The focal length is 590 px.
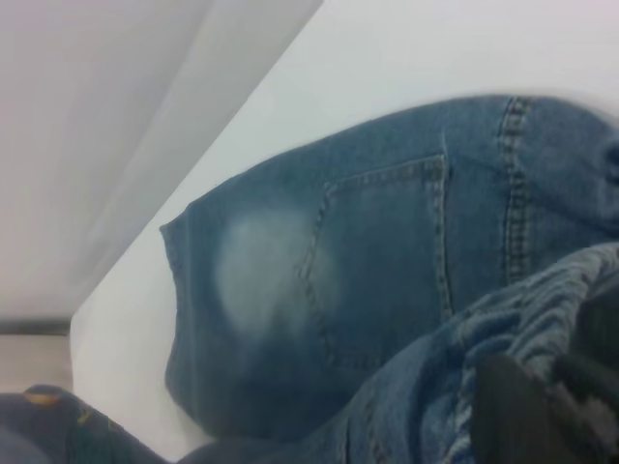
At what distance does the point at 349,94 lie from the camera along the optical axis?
360 mm

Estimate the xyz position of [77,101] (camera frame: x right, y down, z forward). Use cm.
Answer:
(-19.8, -11.9, 52.0)

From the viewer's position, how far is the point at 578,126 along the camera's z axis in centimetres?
24.9

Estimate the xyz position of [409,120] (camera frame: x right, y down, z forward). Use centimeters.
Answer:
(5.8, -6.5, 32.5)

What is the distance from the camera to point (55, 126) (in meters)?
0.550

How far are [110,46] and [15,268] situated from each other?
0.515m

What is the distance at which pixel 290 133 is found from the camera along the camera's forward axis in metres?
0.415

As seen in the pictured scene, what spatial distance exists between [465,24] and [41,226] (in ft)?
2.029

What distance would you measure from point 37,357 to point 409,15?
38.70 inches

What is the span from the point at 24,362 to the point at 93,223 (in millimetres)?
444

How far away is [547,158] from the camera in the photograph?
262mm

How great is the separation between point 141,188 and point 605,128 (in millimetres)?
543

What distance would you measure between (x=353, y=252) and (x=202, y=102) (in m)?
0.260

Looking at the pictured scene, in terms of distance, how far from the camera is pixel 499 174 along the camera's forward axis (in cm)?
28.4

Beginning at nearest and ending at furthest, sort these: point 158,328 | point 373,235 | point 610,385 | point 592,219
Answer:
point 610,385 < point 592,219 < point 373,235 < point 158,328

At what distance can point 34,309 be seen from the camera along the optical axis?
40.80 inches

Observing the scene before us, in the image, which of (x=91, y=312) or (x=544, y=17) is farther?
(x=91, y=312)

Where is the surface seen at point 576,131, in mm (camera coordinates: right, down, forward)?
(115, -45, 251)

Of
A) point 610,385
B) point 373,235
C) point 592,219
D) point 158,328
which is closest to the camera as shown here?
point 610,385

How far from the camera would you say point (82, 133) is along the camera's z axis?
56.8 cm

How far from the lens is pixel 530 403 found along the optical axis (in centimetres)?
10.2

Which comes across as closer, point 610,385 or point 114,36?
point 610,385
